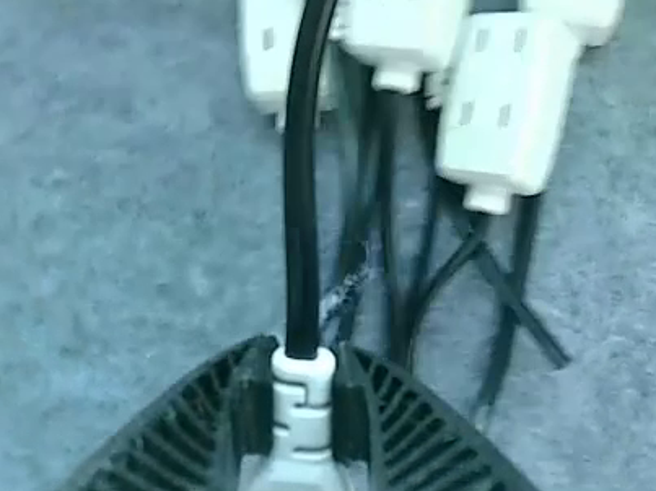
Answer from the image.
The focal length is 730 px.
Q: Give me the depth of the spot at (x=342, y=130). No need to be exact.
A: 23 centimeters
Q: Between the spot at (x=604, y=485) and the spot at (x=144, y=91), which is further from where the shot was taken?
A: The spot at (x=144, y=91)
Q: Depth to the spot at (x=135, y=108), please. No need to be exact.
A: 25 centimeters
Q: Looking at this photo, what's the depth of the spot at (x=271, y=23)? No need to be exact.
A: 22 centimeters
